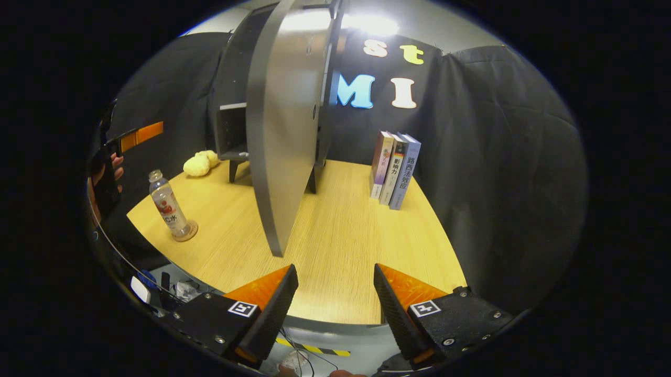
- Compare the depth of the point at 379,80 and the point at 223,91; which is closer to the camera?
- the point at 223,91
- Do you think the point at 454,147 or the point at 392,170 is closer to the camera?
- the point at 392,170
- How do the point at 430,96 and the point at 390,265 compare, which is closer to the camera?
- the point at 390,265
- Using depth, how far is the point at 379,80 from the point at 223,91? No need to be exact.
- roughly 948 millimeters
